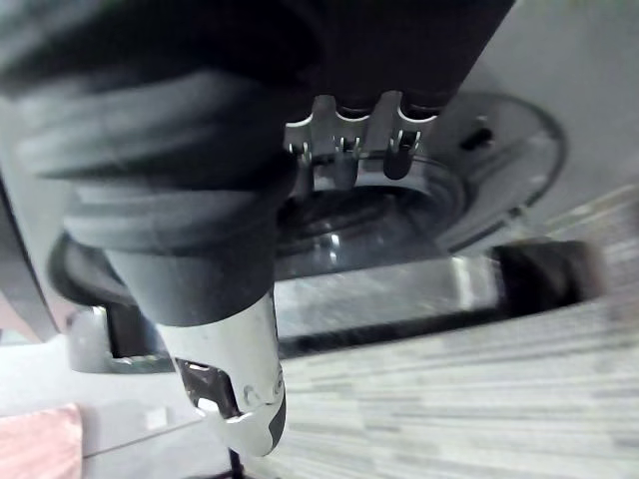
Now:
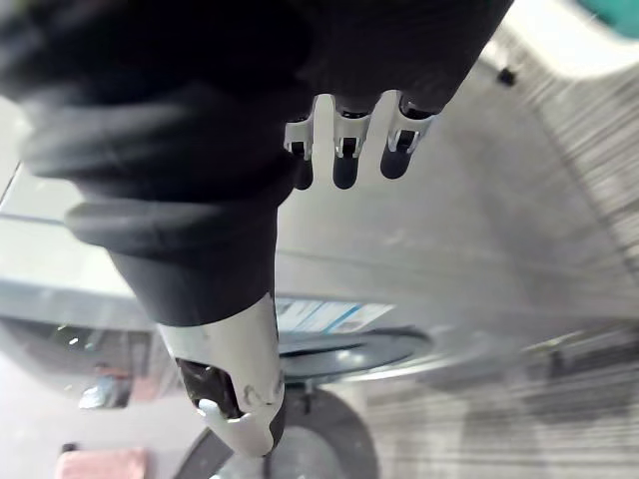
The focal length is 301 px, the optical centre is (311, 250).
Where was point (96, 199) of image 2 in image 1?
on the gripper
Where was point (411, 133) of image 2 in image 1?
on the gripper
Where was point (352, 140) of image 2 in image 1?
on the gripper
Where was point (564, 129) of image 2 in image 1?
out of view
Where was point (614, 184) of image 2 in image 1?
out of view
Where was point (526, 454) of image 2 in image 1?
[595, 335]
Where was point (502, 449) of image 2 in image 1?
[561, 334]
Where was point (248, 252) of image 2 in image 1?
on the gripper
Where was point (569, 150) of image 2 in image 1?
out of view
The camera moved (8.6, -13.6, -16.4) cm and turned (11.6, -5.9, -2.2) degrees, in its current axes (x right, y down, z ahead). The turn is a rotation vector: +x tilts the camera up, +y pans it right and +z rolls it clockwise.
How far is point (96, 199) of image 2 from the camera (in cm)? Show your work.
In image 1: it moves with the camera, so can't triangulate
Estimated depth ≈ 5.0 cm
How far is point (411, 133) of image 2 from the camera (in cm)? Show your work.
In image 1: it moves with the camera, so can't triangulate
Estimated depth ≈ 14.4 cm
